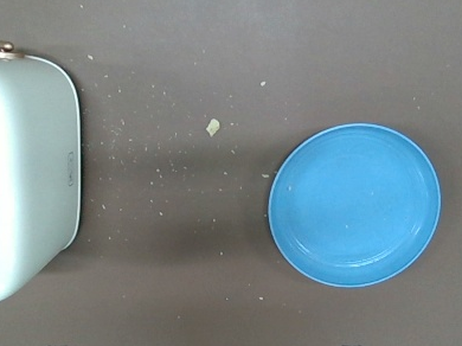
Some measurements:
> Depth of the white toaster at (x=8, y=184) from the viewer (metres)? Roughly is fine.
0.39m
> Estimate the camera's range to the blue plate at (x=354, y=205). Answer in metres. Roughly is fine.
0.55m
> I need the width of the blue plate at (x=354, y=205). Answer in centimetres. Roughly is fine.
20cm
